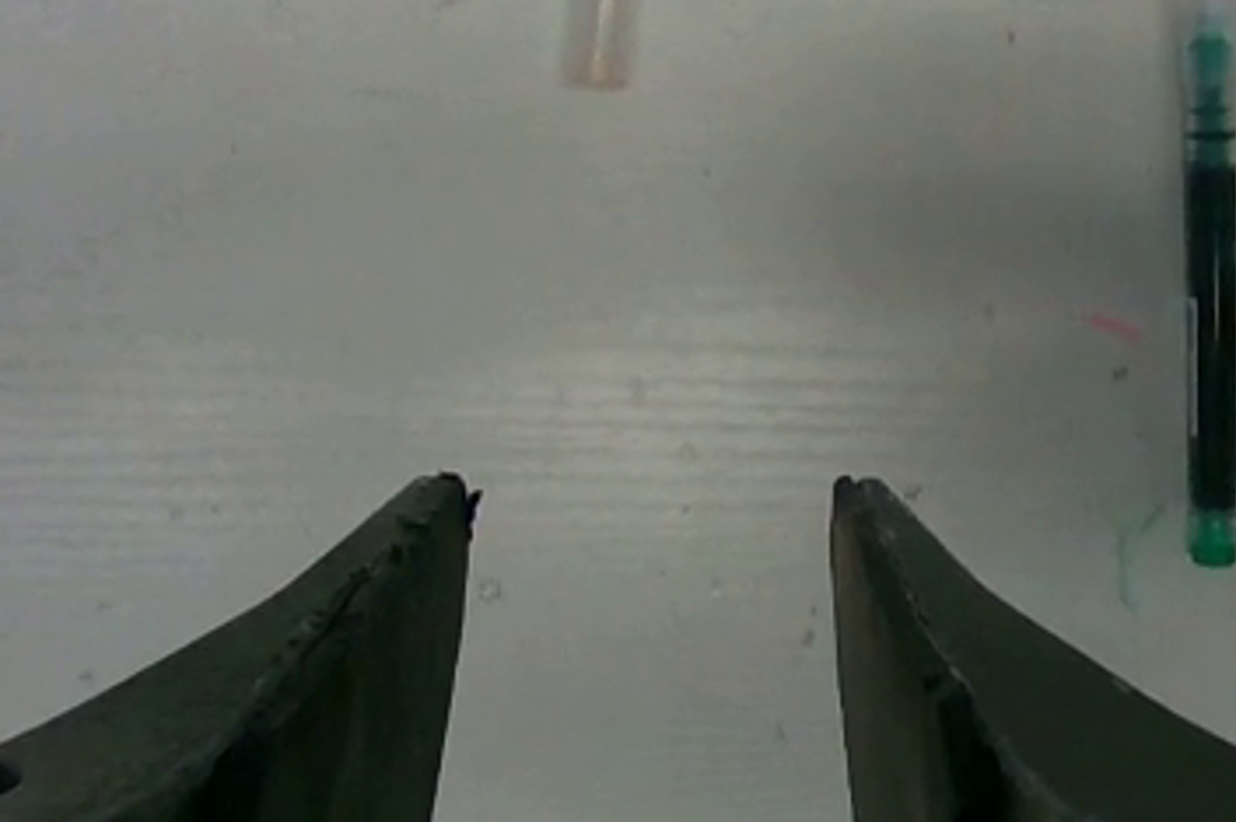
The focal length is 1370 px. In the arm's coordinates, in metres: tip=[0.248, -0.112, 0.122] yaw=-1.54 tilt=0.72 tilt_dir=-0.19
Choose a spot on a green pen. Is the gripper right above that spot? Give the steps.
Green pen: pixel (1209, 309)
Where the gripper would land: (576, 324)
Gap right in the image ~ 0.130 m
Gap up in the image ~ 0.000 m
Image right, in the arm's axes = (cos(yaw), sin(yaw)) = (cos(-1.54), sin(-1.54)) = (0.031, -1.000)
Image up, in the arm's axes = (-sin(yaw), cos(yaw)) = (1.000, 0.031)
Move = gap right * image right + gap up * image up = 0.130 * (0.031, -1.000) + 0.000 * (1.000, 0.031) = (0.004, -0.130) m
Target = tip + move = (0.248, -0.112) + (0.004, -0.130) = (0.252, -0.242) m
Length of the move = sqrt(0.004**2 + (-0.130)**2) = 0.130 m
Lined up (within 0.02 m)? 0.130 >= 0.02, so no
